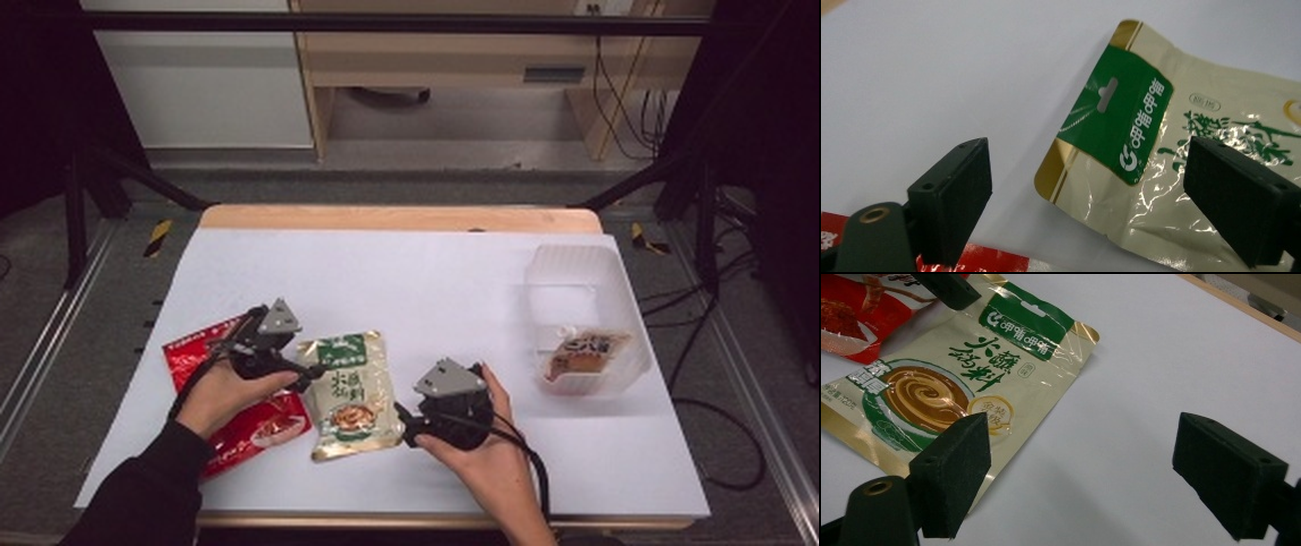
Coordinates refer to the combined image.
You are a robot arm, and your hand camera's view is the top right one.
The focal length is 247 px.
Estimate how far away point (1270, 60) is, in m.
0.154
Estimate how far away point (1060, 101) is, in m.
0.157
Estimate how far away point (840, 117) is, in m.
0.169
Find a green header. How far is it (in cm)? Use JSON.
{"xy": [1118, 121], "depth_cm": 12.7}
